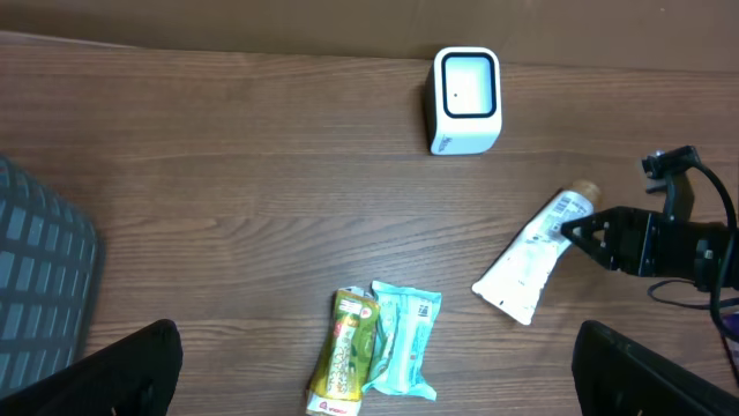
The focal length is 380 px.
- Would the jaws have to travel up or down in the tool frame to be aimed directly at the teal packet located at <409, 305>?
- Shift down.
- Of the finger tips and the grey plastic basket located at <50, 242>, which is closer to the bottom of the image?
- The finger tips are nearer the bottom of the image than the grey plastic basket located at <50, 242>.
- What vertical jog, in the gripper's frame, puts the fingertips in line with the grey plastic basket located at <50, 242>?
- The gripper should go 3.9 in down.
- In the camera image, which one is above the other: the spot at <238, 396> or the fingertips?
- In the camera image, the fingertips are above the spot at <238, 396>.
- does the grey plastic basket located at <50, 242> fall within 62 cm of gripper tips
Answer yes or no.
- Yes.
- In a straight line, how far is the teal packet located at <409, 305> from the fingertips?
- My estimate: 14.3 in.
